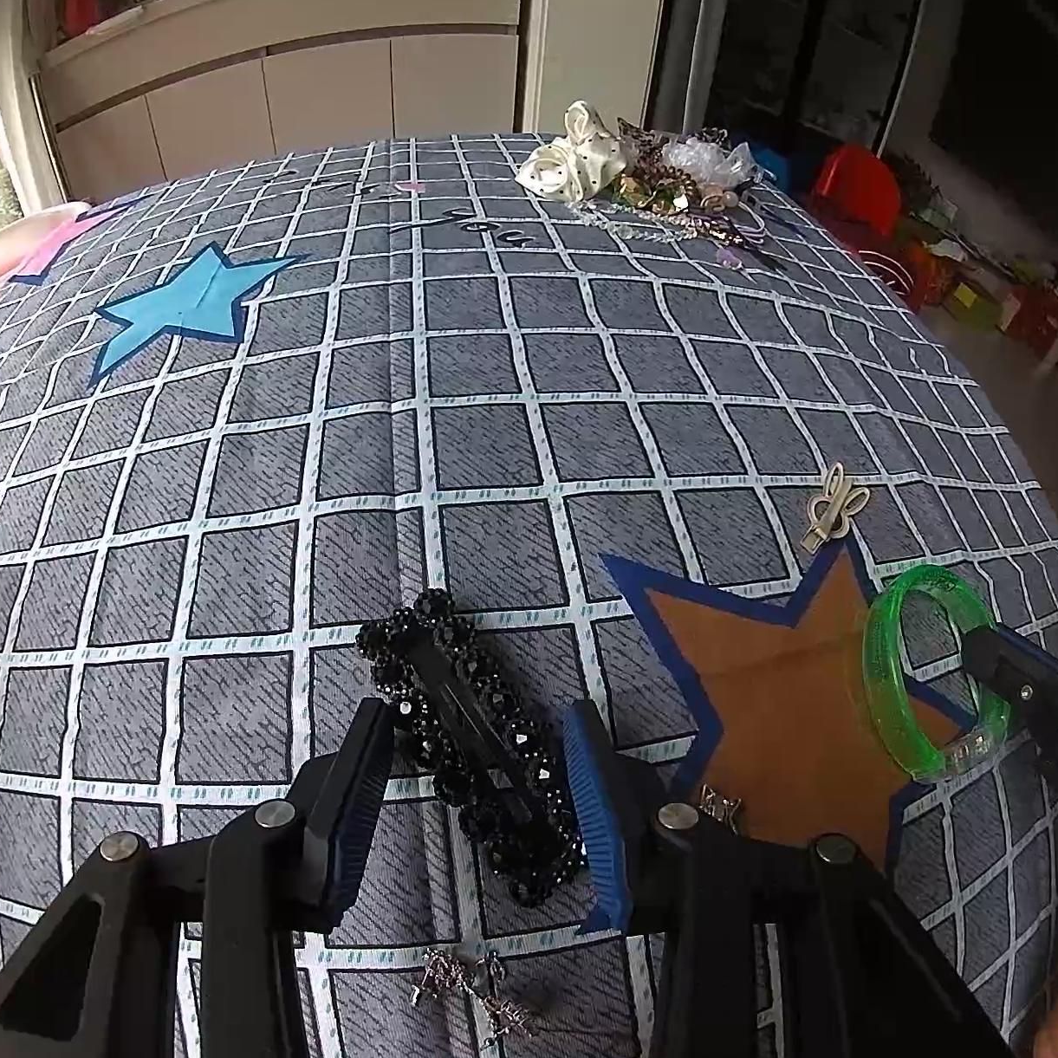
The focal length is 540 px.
(1) the black beaded hair clip seen at (465,729) how wide
Reply in plain English.
Solution: For the black beaded hair clip seen at (465,729), the width is 2.7cm.
